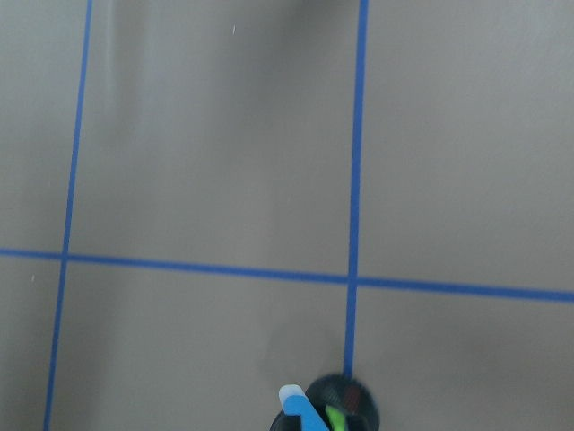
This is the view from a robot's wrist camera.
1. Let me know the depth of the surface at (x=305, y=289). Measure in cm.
The depth is 46.2 centimetres.
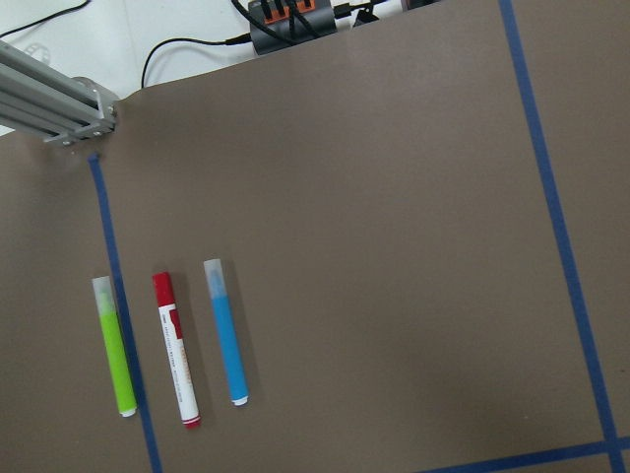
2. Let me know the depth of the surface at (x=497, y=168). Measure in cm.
The depth is 39.0 centimetres.
